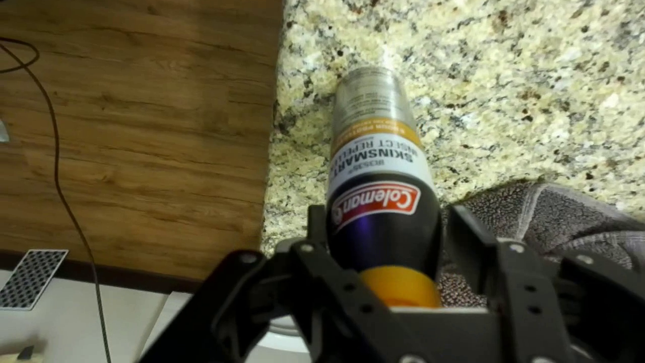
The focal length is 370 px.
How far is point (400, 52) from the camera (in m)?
0.254
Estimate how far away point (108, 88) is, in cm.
118.6
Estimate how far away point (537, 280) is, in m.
0.099
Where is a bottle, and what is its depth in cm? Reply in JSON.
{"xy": [384, 210], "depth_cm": 14.7}
